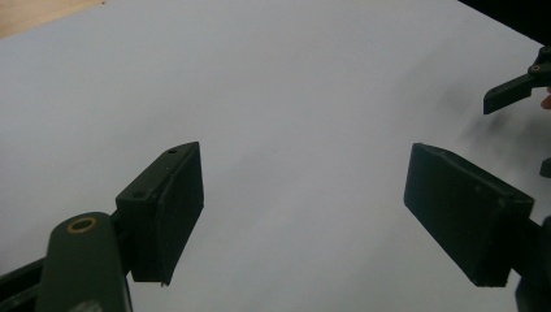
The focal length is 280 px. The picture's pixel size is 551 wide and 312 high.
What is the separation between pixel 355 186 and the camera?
0.232 m

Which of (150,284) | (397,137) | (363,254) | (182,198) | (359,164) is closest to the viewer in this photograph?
(182,198)

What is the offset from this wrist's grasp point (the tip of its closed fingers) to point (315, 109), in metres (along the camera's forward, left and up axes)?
(0.155, -0.027, 0.046)

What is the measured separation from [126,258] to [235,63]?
9.73 inches

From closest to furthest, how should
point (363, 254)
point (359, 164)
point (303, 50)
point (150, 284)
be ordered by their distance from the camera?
point (150, 284) < point (363, 254) < point (359, 164) < point (303, 50)

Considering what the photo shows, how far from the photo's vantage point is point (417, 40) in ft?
1.146

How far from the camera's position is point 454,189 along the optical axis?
0.079 meters

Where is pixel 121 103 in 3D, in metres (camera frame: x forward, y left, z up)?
(0.240, 0.132, 0.045)

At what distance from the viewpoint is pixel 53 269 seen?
5.1cm

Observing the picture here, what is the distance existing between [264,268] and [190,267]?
0.049m

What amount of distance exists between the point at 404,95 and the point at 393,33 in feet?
0.344

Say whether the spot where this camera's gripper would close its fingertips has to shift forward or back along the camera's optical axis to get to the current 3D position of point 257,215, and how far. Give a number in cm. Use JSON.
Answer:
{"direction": "forward", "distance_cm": 9.6}

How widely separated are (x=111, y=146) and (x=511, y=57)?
46.9 cm

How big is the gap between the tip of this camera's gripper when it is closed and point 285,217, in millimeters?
107

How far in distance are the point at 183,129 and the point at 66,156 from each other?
8.7 cm

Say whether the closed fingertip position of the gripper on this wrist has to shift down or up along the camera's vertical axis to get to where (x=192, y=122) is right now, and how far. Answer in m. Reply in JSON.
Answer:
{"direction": "up", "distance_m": 0.030}

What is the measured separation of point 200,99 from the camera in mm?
254

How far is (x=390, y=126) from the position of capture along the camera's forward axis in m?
0.271

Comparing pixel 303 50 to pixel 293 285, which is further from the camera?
pixel 303 50

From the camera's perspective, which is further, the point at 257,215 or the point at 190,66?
the point at 190,66

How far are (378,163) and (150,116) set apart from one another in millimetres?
201

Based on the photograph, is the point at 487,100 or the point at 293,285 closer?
the point at 293,285

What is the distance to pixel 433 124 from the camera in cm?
28.2

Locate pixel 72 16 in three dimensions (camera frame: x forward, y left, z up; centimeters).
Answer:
(28.4, 20.7, 14.2)

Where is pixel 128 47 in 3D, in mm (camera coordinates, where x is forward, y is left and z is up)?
(273, 144, 106)

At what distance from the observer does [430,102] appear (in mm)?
298

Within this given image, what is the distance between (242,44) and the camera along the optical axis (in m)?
0.298
